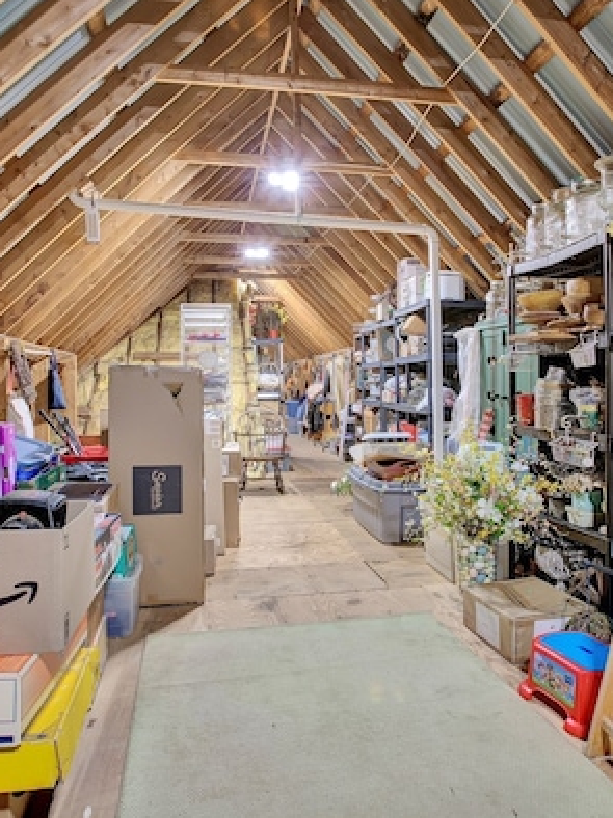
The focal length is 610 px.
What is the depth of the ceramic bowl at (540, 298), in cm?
330.3
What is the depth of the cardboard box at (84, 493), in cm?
324.0
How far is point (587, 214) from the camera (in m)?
3.303
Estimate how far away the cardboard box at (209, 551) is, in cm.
398.0
